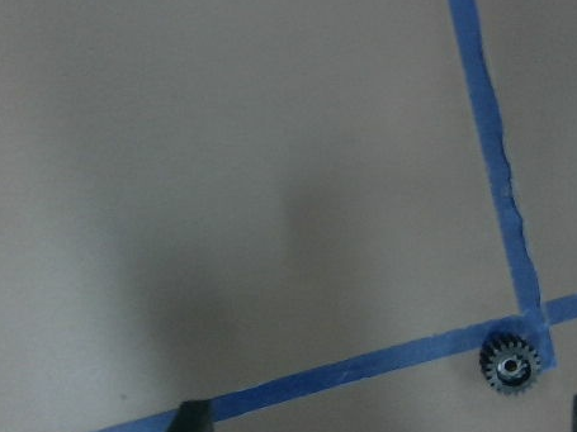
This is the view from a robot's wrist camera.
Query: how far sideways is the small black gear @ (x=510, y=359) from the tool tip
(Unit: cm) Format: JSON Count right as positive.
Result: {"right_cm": 5.2}
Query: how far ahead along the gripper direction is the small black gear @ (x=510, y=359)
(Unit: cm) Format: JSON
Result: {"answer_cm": 6.7}
